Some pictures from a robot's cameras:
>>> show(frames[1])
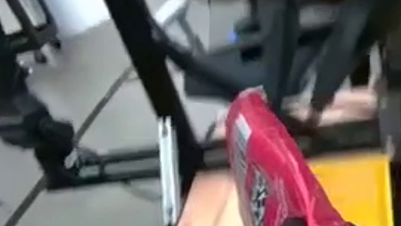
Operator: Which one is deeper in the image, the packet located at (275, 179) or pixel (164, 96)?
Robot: Pixel (164, 96).
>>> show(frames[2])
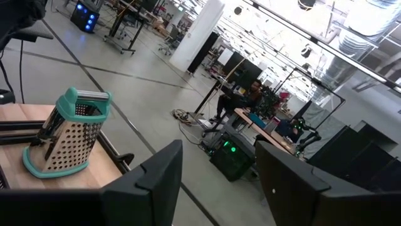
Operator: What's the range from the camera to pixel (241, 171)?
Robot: 314.8 cm.
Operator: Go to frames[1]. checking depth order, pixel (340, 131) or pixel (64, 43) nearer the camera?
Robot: Pixel (340, 131).
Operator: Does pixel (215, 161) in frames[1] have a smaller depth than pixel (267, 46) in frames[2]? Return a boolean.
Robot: True
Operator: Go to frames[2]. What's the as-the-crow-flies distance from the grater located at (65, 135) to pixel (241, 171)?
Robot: 293.1 cm.
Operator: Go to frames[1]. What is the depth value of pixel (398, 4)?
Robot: 24.8 cm.
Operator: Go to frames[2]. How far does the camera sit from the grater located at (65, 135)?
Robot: 50.5 cm.
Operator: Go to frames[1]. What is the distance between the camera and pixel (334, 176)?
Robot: 59.7 cm.
